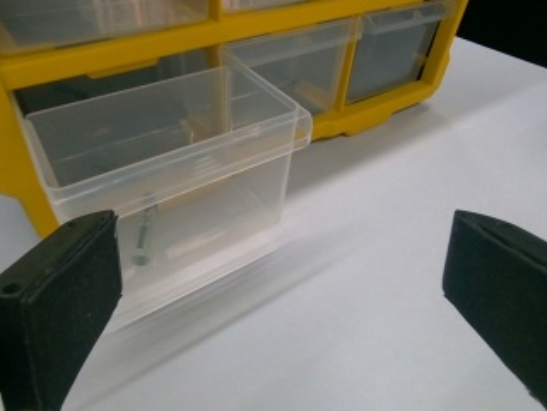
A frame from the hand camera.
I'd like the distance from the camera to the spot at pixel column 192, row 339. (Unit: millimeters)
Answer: The camera is 200 mm from the spot at pixel column 192, row 339.
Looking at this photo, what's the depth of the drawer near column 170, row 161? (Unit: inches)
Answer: Roughly 5.6 in.
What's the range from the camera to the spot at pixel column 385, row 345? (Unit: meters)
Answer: Close to 0.210 m.
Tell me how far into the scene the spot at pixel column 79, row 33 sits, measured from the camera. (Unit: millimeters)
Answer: Maybe 177 mm.
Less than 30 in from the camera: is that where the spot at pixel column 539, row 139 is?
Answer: Yes.
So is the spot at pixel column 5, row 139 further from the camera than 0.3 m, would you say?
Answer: No.
